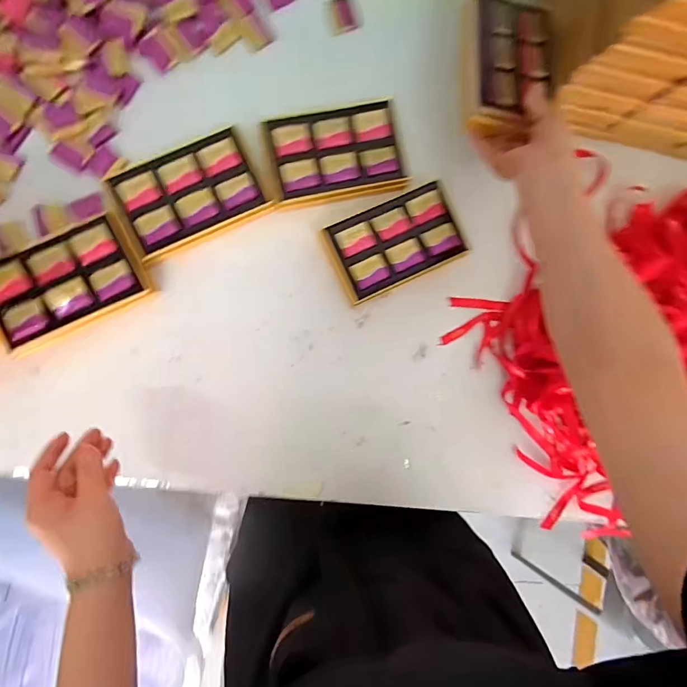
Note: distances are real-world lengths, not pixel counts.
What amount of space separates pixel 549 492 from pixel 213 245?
1.808 ft

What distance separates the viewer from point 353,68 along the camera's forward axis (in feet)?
1.891

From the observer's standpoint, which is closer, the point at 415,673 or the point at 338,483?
the point at 415,673

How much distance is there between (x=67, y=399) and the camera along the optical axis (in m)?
0.519

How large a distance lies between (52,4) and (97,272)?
314mm

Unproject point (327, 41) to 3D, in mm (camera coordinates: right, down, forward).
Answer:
(-21, -399, 560)

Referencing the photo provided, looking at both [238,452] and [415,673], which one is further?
[238,452]

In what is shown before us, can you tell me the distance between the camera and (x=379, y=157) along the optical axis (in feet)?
1.716

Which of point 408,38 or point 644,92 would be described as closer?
point 644,92

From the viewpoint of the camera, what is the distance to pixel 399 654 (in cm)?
33.5

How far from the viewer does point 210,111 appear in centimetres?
56.5

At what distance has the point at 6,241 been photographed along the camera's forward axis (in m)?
0.493

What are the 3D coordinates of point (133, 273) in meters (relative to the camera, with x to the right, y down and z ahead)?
(-0.238, -0.080, 0.480)

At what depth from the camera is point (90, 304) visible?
0.477 meters

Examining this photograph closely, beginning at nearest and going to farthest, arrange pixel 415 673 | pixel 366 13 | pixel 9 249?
pixel 415 673, pixel 9 249, pixel 366 13

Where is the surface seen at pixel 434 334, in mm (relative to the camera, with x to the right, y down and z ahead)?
(120, -12, 557)

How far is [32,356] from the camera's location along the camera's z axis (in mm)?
489

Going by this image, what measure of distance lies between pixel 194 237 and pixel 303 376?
0.213 m

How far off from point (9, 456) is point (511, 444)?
0.638m

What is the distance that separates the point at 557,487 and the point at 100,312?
63.1cm

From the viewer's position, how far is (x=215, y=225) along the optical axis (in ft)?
1.629

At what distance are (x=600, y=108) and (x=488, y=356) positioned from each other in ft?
1.197

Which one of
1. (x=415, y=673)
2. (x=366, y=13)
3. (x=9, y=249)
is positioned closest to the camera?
(x=415, y=673)
